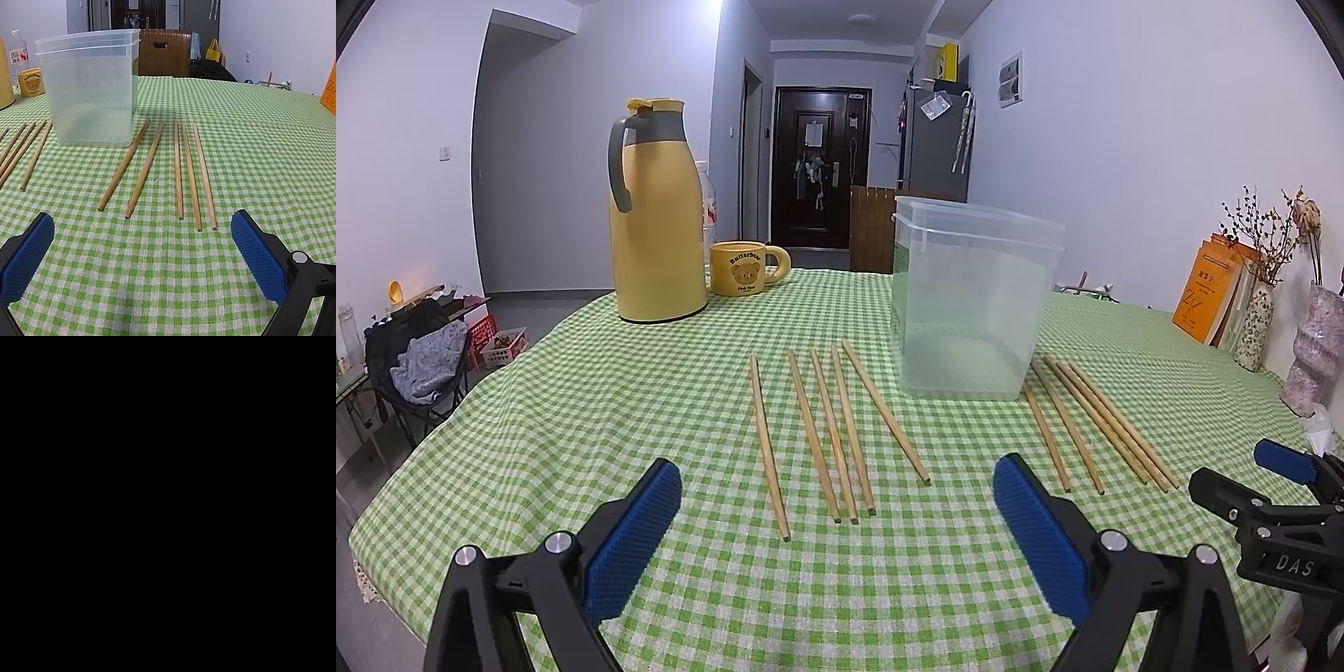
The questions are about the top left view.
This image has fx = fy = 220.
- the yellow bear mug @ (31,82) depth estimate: 20.9 inches.
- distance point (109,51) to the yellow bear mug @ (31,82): 17.9 inches.
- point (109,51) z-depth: 9.7 inches.
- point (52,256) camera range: 6.9 inches.
